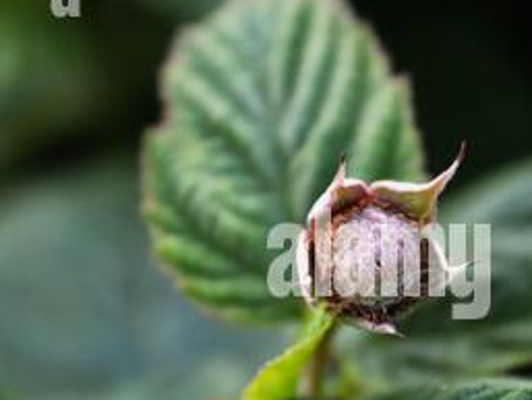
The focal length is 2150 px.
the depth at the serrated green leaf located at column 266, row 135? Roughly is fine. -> Roughly 211 mm.
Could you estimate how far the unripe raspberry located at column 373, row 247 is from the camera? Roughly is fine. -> The camera is 171 mm from the unripe raspberry located at column 373, row 247.
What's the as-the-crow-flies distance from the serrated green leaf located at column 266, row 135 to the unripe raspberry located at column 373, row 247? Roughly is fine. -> The distance is about 43 mm.
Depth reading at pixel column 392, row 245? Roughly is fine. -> Looks like 170 mm.
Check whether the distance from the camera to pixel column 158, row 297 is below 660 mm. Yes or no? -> Yes.
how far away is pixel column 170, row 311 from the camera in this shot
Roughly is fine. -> Roughly 274 mm from the viewpoint.
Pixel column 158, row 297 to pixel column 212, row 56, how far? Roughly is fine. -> Somewhere around 68 mm.
